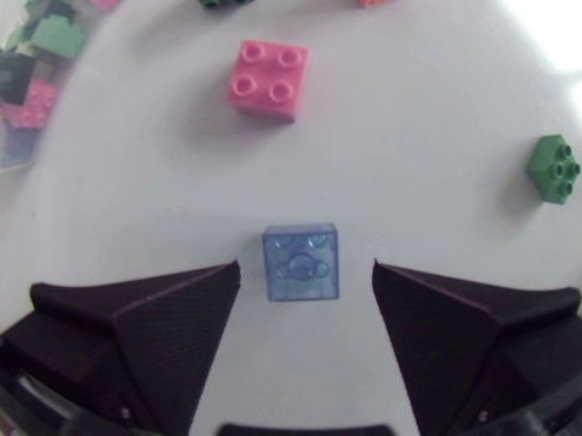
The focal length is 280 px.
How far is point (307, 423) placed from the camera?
162mm

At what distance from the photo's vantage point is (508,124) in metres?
0.117

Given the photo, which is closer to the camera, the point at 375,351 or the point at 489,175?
the point at 489,175

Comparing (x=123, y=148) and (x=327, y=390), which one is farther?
(x=327, y=390)

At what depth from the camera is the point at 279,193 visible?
13.3 centimetres

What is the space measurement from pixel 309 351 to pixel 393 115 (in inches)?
5.46

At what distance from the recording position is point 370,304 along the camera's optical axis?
0.141 m

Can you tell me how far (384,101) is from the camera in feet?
0.399

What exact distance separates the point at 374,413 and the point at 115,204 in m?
0.223

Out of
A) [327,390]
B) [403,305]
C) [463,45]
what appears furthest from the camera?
[327,390]

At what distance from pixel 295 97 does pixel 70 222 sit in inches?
6.66

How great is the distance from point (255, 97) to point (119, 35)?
4.62 inches

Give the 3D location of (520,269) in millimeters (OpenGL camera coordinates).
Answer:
(150, -38, -132)

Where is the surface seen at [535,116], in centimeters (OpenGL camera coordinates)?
(15.5, 6.1, -11.4)

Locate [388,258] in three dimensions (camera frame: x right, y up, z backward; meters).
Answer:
(0.050, -0.022, -0.136)

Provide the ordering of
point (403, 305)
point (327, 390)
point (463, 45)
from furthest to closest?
point (327, 390) > point (463, 45) > point (403, 305)

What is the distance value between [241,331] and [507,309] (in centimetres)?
13.9

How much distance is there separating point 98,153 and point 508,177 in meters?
0.247

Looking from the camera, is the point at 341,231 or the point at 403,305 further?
the point at 341,231

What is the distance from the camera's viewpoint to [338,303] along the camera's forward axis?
0.466 ft

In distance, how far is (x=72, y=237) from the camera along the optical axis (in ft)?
0.486

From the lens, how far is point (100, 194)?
14.0cm

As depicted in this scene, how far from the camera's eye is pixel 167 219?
14.0cm
